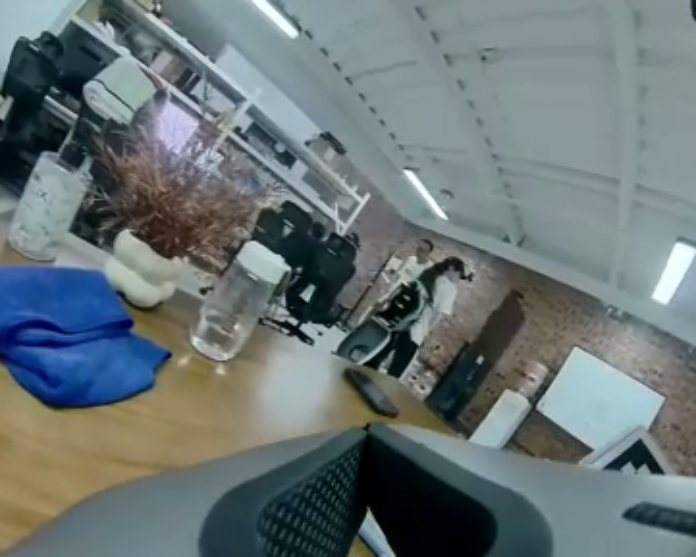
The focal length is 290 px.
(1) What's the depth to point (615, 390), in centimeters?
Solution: Roughly 231.1 cm from the viewpoint.
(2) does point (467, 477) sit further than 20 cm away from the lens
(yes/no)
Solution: no
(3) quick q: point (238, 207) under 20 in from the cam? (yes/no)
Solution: yes
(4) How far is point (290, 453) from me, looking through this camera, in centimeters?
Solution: The depth is 8.2 cm.
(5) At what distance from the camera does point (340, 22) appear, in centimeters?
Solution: 230.4 cm from the camera.
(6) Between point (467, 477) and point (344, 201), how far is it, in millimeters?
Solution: Best guess: 4144 mm.
